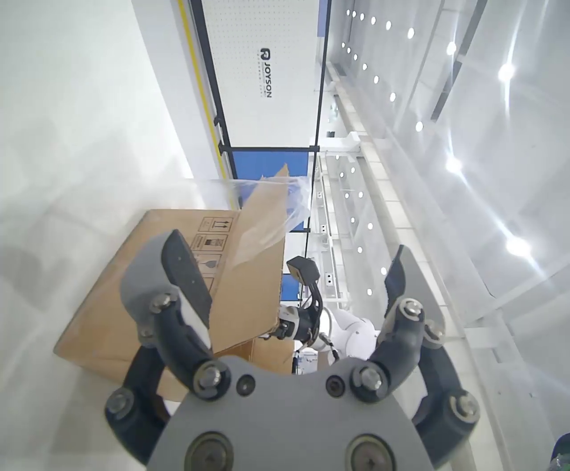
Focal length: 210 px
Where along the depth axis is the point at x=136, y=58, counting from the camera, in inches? About 12.2 inches.
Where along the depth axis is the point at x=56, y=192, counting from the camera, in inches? About 8.2 inches.
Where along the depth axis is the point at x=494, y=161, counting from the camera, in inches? About 161.6 inches.
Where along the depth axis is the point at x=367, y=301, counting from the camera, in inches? About 261.2 inches.
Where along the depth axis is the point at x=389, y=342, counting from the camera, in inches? About 2.7 inches.
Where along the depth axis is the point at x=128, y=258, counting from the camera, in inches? About 11.2 inches.
